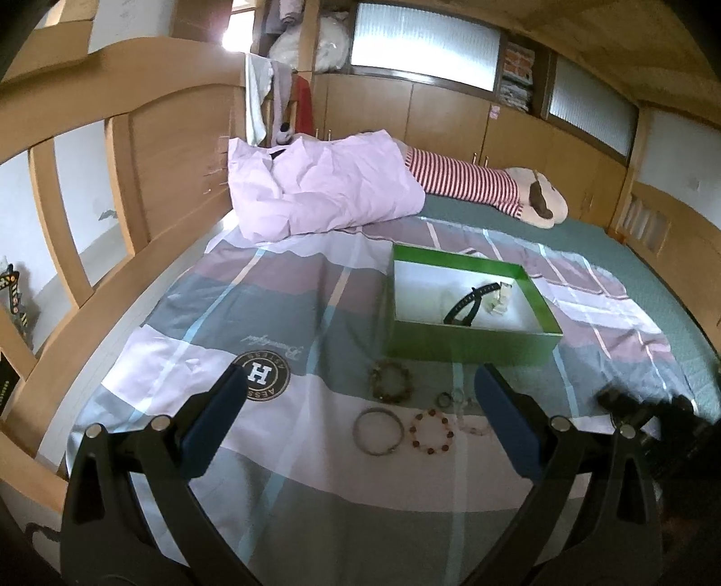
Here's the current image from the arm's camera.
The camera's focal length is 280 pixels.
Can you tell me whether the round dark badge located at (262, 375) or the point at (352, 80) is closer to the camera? The round dark badge located at (262, 375)
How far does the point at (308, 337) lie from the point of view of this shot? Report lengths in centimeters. ~38.8 centimeters
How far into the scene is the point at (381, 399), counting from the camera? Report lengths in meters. ~0.324 meters
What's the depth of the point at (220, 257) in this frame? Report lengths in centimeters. ~52.8 centimeters
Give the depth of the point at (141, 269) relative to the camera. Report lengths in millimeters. ~365 millimeters
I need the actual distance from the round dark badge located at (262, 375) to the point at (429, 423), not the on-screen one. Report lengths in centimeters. ~21.7 centimeters
